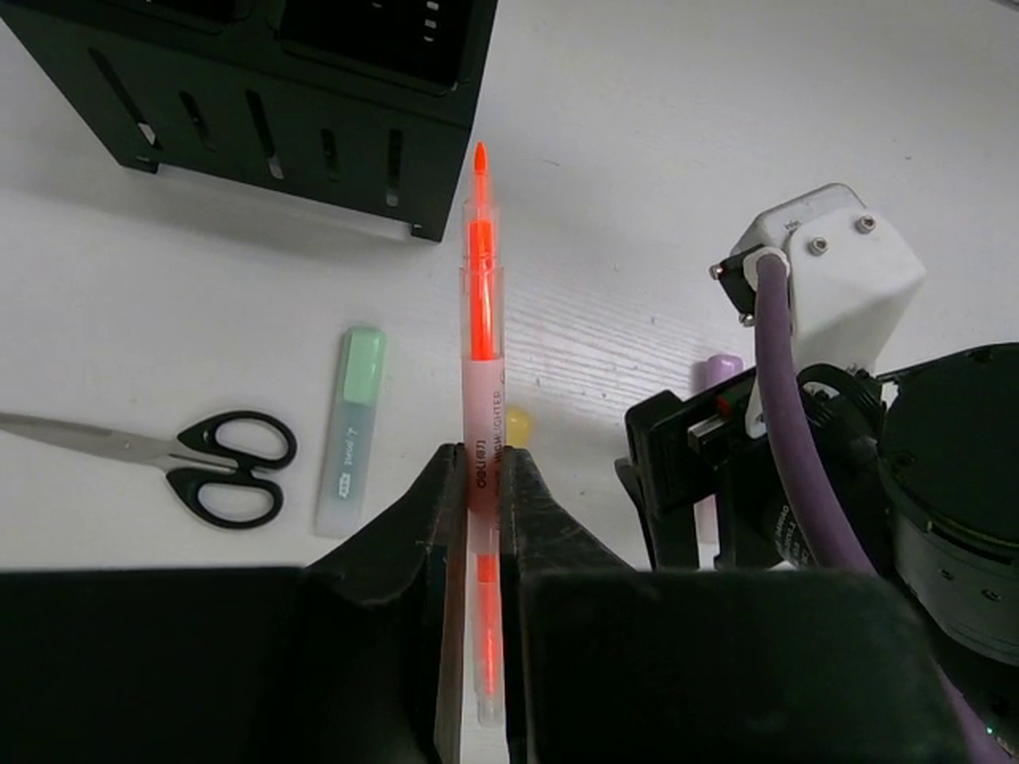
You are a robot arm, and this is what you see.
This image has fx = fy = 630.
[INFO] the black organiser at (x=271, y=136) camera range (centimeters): 29.5
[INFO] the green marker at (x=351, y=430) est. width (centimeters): 2.4
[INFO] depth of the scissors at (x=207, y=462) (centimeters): 33.7
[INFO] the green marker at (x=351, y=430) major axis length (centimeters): 12.0
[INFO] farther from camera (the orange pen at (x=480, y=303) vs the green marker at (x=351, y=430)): green marker
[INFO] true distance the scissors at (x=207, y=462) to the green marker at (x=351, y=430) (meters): 0.078
